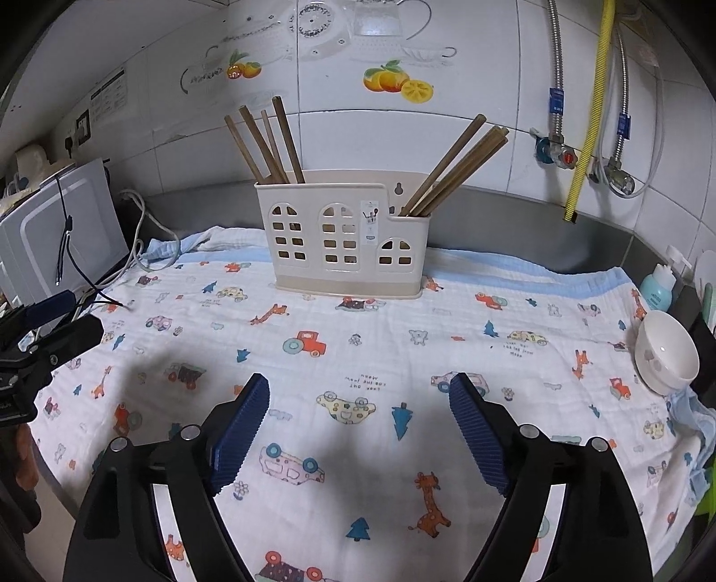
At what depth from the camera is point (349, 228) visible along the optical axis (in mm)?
285

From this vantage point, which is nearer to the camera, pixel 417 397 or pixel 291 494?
pixel 291 494

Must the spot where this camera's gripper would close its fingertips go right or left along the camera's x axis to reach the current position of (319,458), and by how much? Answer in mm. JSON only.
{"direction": "left", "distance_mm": 30}

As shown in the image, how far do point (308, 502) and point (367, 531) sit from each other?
0.047 meters

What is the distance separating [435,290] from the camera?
0.350 meters

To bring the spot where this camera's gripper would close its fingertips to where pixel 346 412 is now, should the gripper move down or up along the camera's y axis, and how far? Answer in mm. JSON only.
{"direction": "down", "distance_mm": 54}

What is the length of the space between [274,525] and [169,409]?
151 mm

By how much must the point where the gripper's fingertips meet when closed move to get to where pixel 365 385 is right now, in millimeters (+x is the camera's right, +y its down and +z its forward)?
(7, 36, 111)

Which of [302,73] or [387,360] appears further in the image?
[302,73]

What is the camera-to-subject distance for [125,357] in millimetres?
252

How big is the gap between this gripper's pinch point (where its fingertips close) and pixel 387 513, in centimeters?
11.4

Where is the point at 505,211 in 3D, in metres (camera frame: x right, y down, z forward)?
(0.229, -0.143, 0.365)

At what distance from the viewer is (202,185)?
1.405 feet

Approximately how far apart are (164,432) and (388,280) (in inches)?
11.50

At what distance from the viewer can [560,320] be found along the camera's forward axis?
0.971ft

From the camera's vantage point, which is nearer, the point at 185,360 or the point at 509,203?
the point at 185,360

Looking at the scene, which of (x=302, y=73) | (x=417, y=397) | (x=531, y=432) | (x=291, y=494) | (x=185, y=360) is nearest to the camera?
(x=531, y=432)

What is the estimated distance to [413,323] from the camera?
0.301 m

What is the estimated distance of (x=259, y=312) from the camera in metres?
0.318

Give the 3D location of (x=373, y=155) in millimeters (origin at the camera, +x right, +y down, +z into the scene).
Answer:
(24, -224, 371)

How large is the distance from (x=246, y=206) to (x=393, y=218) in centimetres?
28.0

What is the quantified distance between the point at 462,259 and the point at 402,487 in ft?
1.098

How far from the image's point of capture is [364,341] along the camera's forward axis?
28.1cm

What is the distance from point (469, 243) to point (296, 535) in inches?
17.11

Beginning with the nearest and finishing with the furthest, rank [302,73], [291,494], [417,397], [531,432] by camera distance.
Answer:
[531,432]
[291,494]
[417,397]
[302,73]

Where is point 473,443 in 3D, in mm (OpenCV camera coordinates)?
(40, 47, 79)

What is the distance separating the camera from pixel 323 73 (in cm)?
29.4
